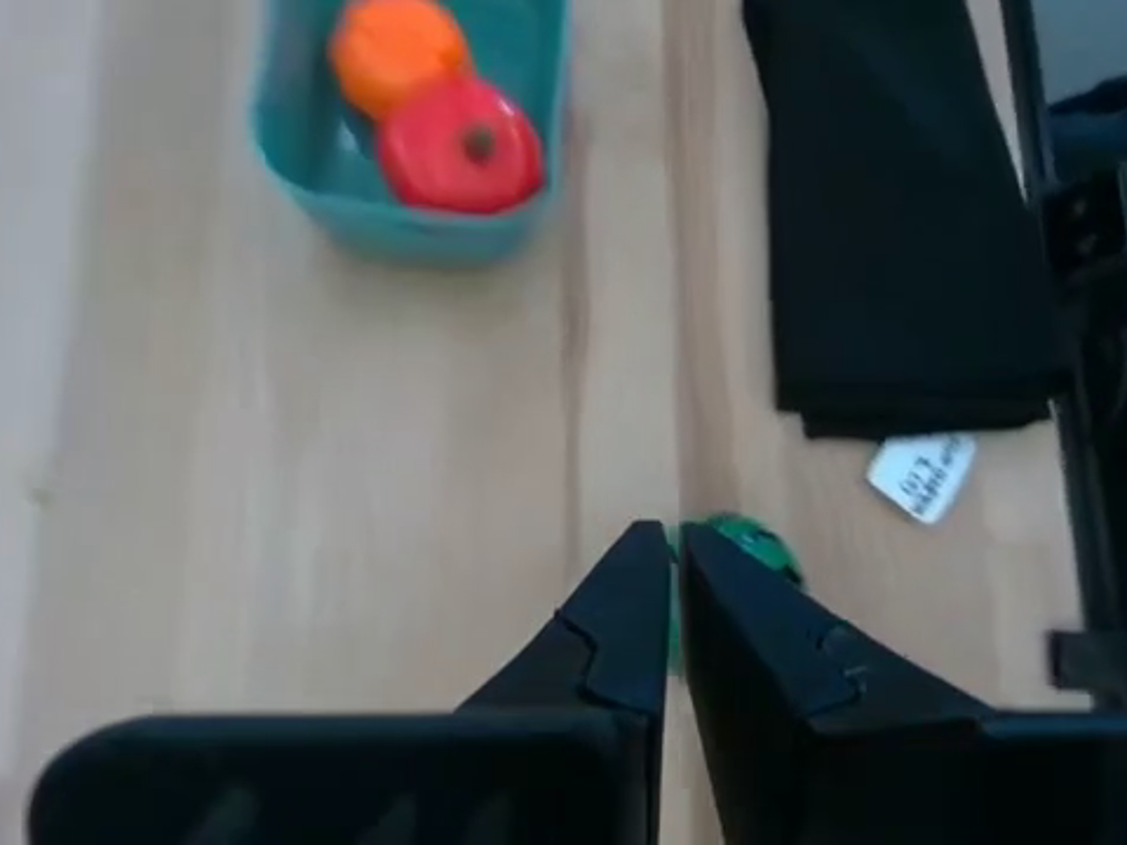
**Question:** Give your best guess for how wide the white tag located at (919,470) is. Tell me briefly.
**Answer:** About 38 mm across.

